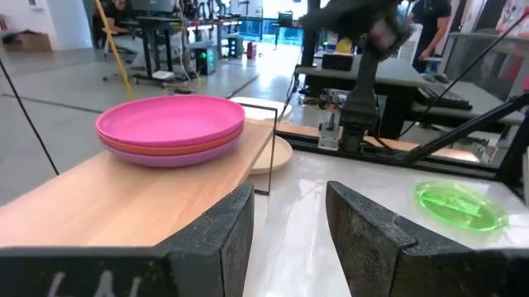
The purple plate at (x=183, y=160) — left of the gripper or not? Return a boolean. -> true
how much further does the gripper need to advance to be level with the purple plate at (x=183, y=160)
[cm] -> roughly 19.6 centimeters
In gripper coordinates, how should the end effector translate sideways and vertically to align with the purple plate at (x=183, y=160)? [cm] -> 11.0 centimeters to the left, 6.2 centimeters down
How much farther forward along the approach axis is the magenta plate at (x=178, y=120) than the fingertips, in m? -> roughly 0.296 meters
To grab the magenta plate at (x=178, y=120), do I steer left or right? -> left
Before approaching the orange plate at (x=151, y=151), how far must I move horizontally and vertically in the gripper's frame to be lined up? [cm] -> 14.0 centimeters to the left, 4.7 centimeters down
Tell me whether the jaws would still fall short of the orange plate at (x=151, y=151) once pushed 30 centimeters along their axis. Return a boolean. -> false
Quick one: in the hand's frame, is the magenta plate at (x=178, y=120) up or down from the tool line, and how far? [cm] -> 3.7 centimeters down
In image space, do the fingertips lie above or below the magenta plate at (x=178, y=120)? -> below
